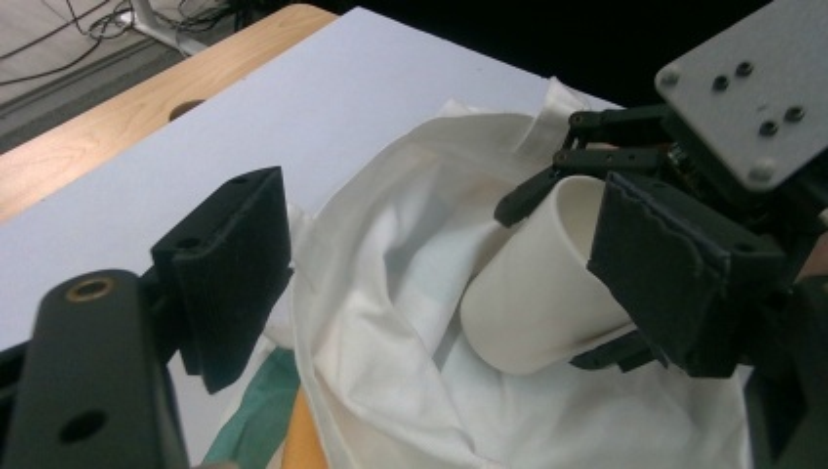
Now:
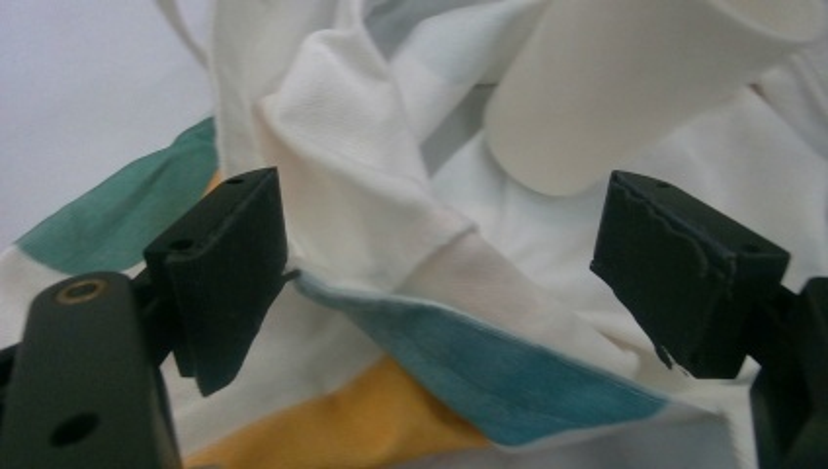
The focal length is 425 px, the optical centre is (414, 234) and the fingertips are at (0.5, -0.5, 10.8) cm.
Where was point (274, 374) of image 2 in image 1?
out of view
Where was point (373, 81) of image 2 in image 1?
[402, 338]
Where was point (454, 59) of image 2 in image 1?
[447, 287]
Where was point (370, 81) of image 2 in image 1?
[399, 339]
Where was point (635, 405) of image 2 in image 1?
out of view
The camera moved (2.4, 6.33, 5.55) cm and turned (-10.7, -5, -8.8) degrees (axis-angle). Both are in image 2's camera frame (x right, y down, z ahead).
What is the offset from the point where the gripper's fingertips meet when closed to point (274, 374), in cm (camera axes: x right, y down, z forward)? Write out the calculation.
Match in image 1: out of view, so can't triangulate
Depth ~ 15.6 cm
Right of the camera = (x - centre x) * depth / focal length = (274 - 414) * 15.6 / 425 = -5.1 cm
Down from the camera = (y - centre y) * depth / focal length = (374 - 234) * 15.6 / 425 = 5.1 cm
Offset = (right, down, depth) - fingertips = (-5.1, 5.1, 15.6) - (0.5, -0.5, 10.8) = (-5.6, 5.6, 4.8) cm
If I closed now, would that point be between the fingertips? no
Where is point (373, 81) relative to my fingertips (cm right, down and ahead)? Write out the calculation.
Match in image 1: (402, 338)
Lens distortion: small
Corrected for the turn = (402, 338) rotated by (10.7, 5, 8.8) degrees = (430, 257)
Parallax in y = 257 - 81 = 176 px
Pixels from centre = 257 - 234 = 23 px
Depth = (focal length * move down - pixels from centre * move ahead) / parallax = (425 * 6.33 - 23 * 5.55) / 176 = (2690.25 - 127.65) / 176 = 2562.6 / 176 = 14.6 cm
Right of the camera = (x - centre x) * depth / focal length = (373 - 414) * 14.6 / 425 = -1.4 cm
Down from the camera = (y - centre y) * depth / focal length = (81 - 234) * 14.6 / 425 = -5.3 cm
Offset = (right, down, depth) - fingertips = (-1.4, -5.3, 14.6) - (0.5, -0.5, 10.8) = (-1.9, -4.8, 3.8) cm
If I closed now, would that point be between the fingertips? no
